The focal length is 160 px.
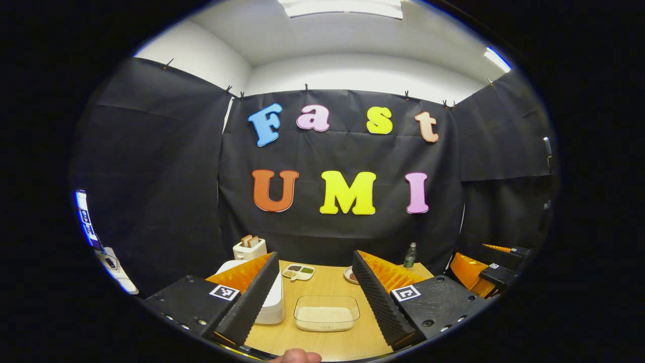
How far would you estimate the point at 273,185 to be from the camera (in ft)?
3.197

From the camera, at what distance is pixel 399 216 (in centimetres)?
87.4

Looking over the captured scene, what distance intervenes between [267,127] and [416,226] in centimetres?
123.8

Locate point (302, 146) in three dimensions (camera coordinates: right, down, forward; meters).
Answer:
(-0.121, -0.271, 0.982)

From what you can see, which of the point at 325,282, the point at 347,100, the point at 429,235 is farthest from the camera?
the point at 347,100

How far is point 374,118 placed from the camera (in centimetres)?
91.8

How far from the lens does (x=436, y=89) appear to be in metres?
0.926

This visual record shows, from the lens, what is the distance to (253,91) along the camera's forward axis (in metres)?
1.044

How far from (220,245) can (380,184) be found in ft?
3.819

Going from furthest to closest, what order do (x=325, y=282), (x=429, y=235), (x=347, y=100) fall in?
1. (x=347, y=100)
2. (x=429, y=235)
3. (x=325, y=282)

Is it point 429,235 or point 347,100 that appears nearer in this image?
point 429,235

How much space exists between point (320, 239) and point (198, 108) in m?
1.255

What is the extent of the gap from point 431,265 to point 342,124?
1270 millimetres

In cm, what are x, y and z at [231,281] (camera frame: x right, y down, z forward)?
(-6.2, 7.5, 7.7)

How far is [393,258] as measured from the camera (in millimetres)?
863

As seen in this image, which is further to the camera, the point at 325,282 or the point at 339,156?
the point at 339,156

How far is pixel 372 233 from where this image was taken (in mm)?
890

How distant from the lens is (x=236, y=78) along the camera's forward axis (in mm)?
1020

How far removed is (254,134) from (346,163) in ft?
2.205

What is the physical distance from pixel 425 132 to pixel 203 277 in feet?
6.191

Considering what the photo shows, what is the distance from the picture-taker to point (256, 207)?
3.140 ft

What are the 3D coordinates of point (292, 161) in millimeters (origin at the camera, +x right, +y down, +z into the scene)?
(-186, -165, 984)
